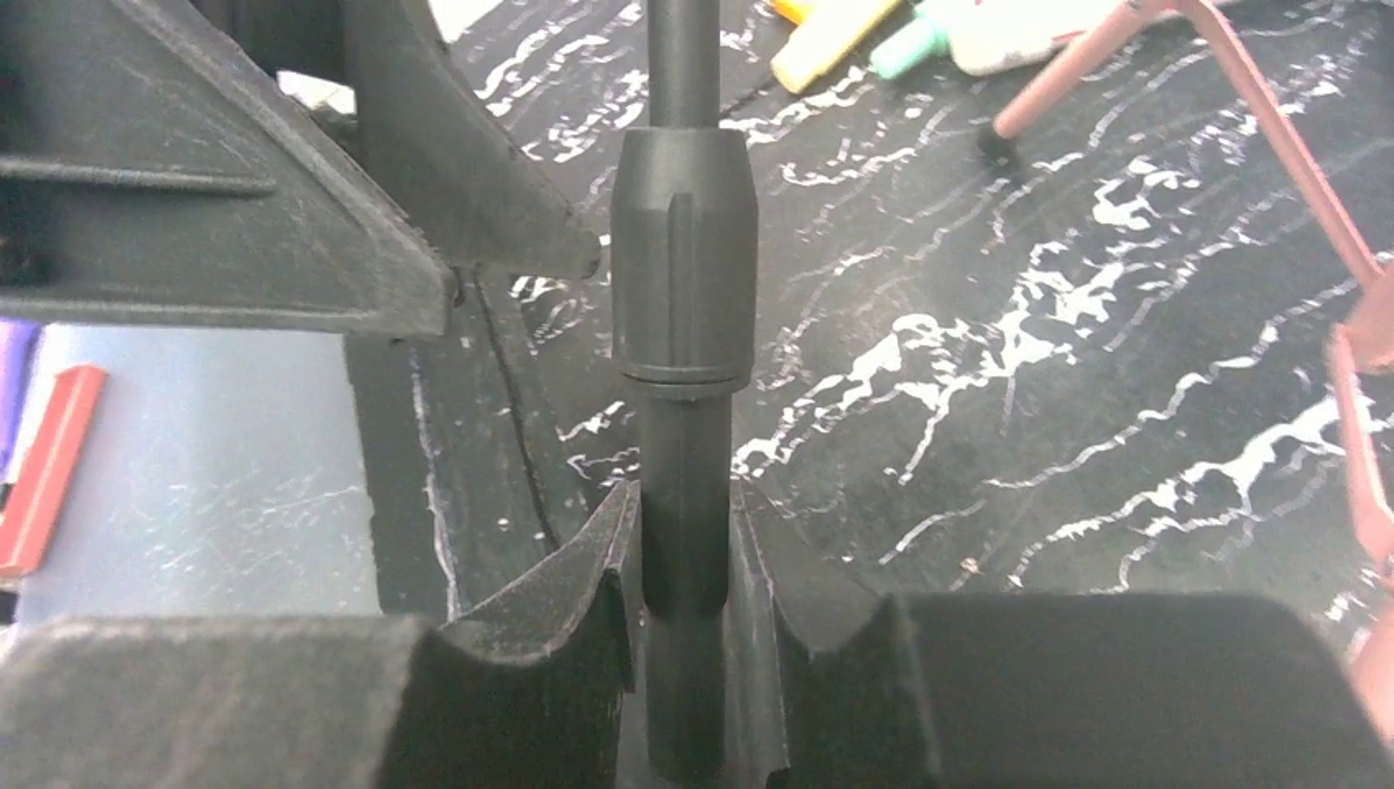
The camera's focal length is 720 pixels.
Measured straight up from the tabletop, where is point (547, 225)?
20 cm

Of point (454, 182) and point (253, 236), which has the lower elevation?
Point (454, 182)

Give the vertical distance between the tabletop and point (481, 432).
0 cm

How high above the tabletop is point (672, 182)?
26 cm

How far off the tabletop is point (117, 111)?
30 cm

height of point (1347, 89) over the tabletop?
0 cm

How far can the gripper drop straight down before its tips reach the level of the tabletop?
20 cm

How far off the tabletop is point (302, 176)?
28 cm

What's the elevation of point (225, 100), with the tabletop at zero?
29 cm

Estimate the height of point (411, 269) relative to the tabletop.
26 cm

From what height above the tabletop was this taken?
33 cm

